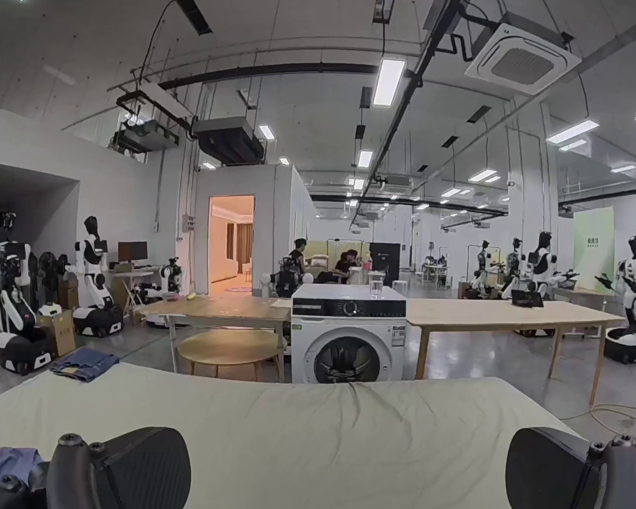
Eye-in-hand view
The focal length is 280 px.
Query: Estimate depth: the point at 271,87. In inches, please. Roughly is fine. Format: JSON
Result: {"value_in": 249}
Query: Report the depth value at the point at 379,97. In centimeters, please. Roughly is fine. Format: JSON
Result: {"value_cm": 379}
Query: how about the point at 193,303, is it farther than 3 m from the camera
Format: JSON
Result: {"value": false}
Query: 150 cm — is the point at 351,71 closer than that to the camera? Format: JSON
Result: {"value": false}
